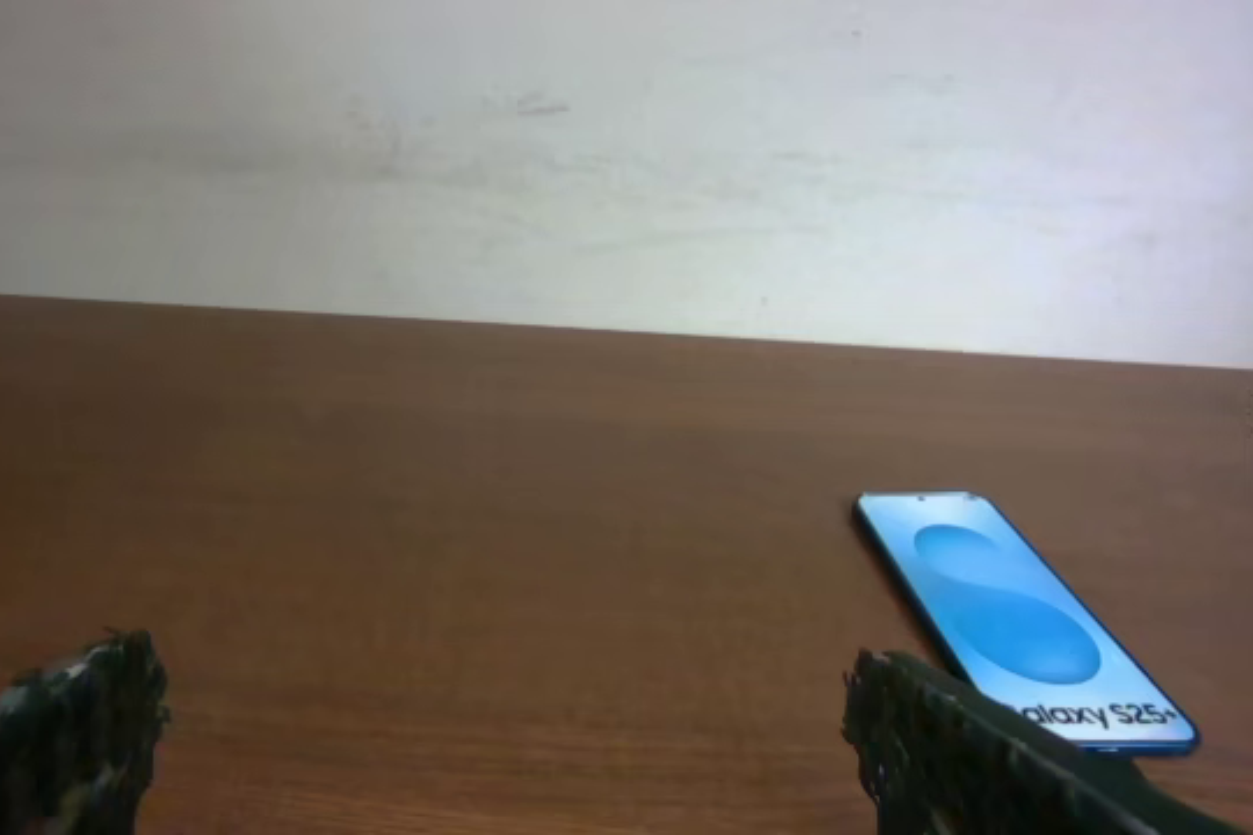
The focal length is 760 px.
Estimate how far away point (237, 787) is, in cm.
26.6
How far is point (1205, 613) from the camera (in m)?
0.352
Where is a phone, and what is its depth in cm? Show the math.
Position in the image: (1031, 648)
Endpoints: (890, 494), (1126, 753)
Size in pixels = sqrt((1126 - 890)^2 + (753 - 494)^2) = 350 px
Actual size ≈ 15.8 cm
Distance from the camera = focal length * actual size / size in pixels = 760 * 15.8 / 350 = 34.3 cm
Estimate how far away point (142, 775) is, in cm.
9.3
